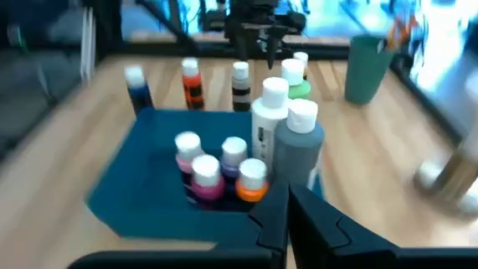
Edge to edge, the teal cup spans 7 centimeters.
The longest side of the teal cup is approximately 13 centimeters.
The distance between the lens and the pink bottle at (207, 179) is 28 centimeters.
The distance from the tall grey bottle at (300, 137) to the teal cup at (369, 63) is 33 centimeters.
